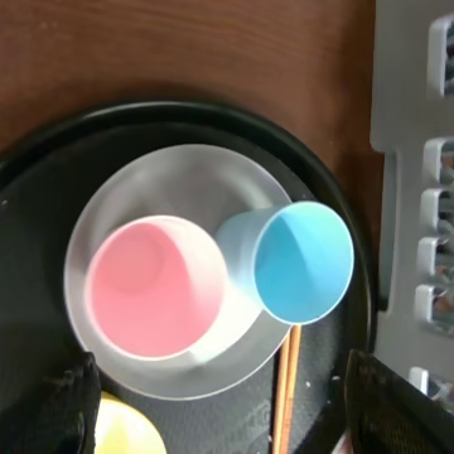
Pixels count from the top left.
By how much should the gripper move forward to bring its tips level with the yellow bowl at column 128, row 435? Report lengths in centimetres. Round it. 10 centimetres more.
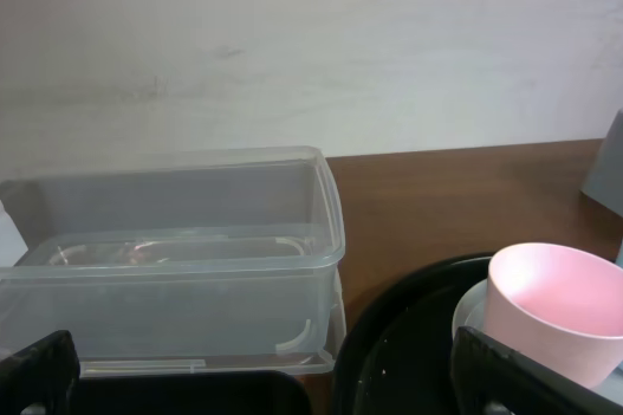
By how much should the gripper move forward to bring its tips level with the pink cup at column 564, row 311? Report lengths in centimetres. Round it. 12 centimetres more.
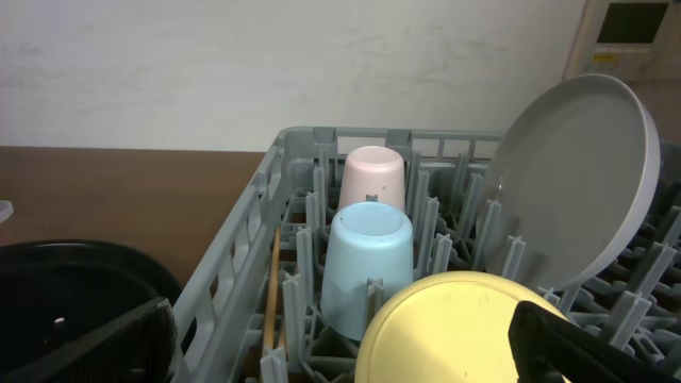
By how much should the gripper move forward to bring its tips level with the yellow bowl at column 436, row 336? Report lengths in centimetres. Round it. 6 centimetres more.
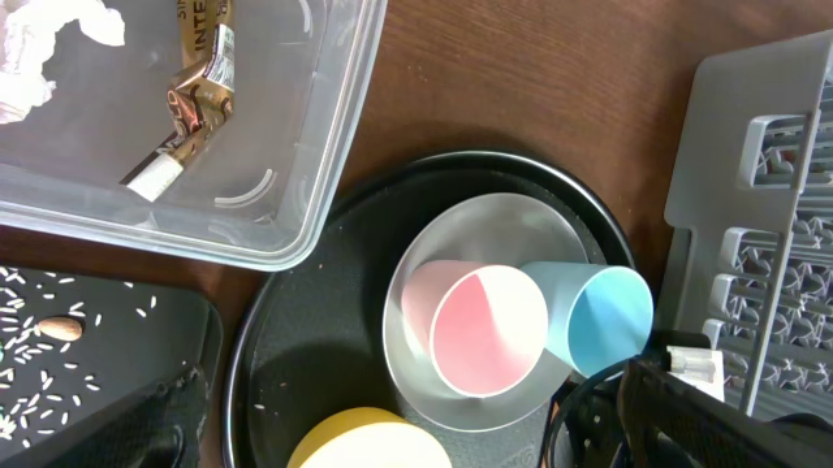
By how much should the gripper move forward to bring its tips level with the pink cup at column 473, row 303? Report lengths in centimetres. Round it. 13 centimetres more.
